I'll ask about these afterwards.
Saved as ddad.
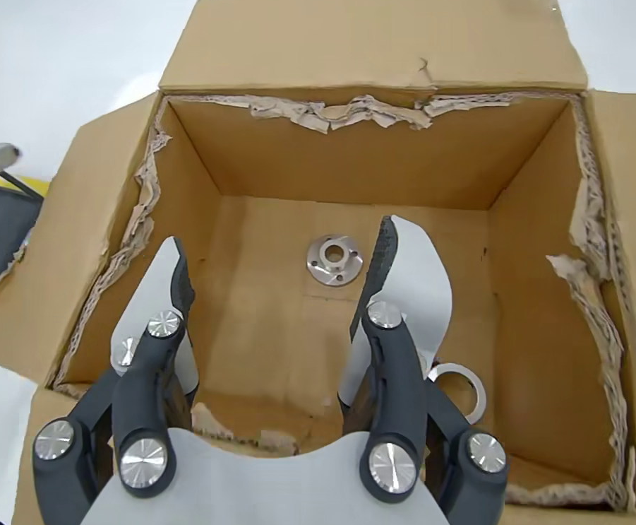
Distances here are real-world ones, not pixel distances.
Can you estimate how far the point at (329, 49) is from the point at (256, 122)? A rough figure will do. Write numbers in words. eighty-three millimetres
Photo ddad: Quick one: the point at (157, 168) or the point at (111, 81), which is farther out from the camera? the point at (111, 81)
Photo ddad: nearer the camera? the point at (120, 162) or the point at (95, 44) the point at (120, 162)
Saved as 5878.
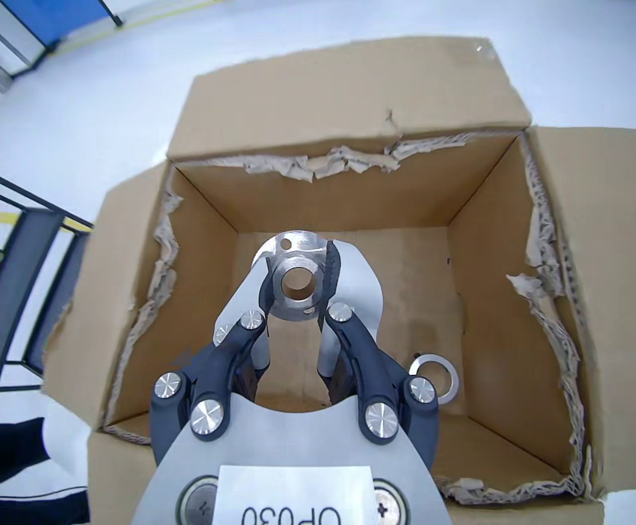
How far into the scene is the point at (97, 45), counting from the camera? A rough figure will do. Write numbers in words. two thousand four hundred nine millimetres
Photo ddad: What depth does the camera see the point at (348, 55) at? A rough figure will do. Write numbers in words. two hundred forty-three millimetres
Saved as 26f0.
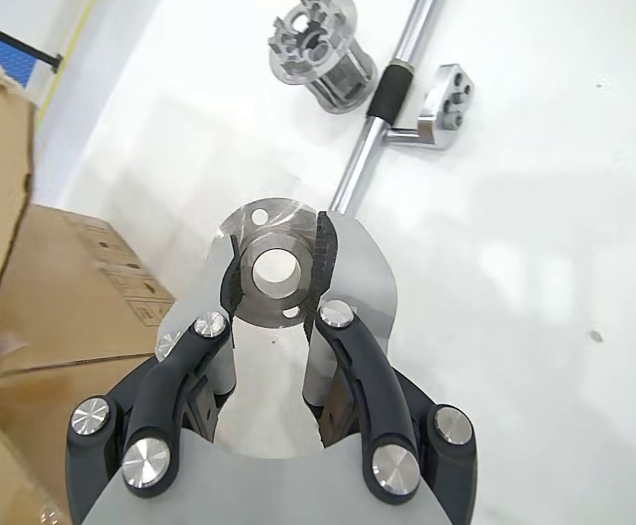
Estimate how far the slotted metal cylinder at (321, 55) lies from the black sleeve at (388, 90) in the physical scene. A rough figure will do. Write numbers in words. forty-six millimetres
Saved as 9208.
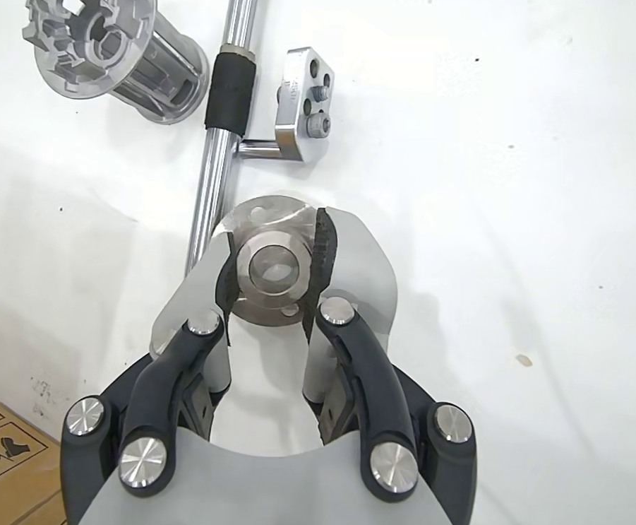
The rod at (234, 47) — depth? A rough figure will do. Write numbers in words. one hundred thirty-five millimetres
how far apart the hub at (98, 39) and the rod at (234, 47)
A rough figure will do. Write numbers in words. fifty-four millimetres
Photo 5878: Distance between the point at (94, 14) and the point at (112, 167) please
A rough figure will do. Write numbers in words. two thousand five hundred ninety-seven millimetres
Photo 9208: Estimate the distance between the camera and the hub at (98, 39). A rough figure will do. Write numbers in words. one hundred nine millimetres
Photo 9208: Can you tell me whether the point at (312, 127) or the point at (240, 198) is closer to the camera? the point at (312, 127)
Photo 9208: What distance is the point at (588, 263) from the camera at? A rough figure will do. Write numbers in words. one hundred thirty-three millimetres
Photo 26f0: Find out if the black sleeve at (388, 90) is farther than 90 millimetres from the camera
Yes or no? yes
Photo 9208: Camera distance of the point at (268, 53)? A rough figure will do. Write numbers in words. one hundred forty-seven millimetres
